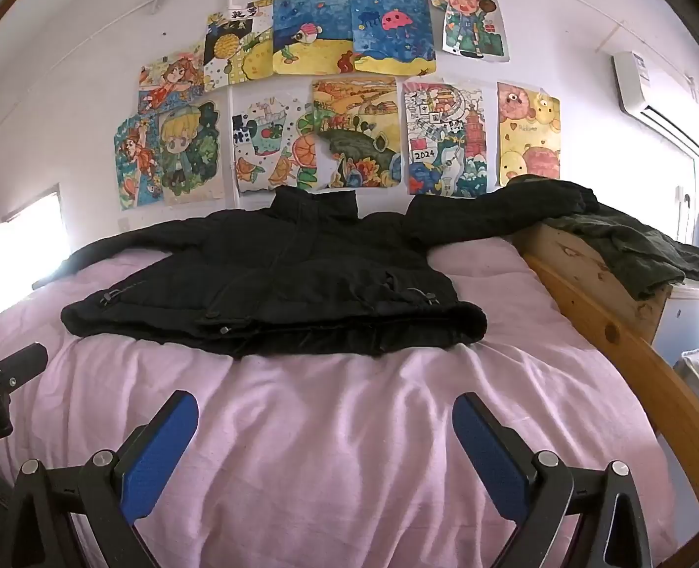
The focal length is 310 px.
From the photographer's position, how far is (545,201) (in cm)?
49.9

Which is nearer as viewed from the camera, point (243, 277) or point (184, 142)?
point (243, 277)

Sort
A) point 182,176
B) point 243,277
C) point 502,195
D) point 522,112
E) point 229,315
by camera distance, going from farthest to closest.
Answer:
point 182,176
point 522,112
point 502,195
point 243,277
point 229,315

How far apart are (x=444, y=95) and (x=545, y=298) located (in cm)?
72.6

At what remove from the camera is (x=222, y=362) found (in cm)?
23.9

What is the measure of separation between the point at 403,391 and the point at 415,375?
0.02 meters

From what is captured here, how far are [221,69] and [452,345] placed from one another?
1.03 m

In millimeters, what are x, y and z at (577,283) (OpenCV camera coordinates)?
(358, -8, 371)

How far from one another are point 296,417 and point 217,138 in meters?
0.96

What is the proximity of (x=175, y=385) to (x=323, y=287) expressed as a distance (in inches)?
6.63

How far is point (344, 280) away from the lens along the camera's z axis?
30.9cm

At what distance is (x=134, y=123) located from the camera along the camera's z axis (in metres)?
0.81

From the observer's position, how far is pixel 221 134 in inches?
33.16

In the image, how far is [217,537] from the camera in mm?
107

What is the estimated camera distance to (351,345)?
25.6 cm

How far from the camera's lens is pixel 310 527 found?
117 millimetres

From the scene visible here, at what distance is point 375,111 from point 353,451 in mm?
901

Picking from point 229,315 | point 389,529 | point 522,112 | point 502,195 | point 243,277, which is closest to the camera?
point 389,529

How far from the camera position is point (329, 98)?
0.80 meters

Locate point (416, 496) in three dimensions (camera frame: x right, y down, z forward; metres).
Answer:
(0.039, 0.113, 0.130)

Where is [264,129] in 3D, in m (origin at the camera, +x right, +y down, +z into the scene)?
(-0.258, -0.494, 0.836)

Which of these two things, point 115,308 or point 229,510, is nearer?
point 229,510

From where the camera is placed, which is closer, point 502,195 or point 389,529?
point 389,529
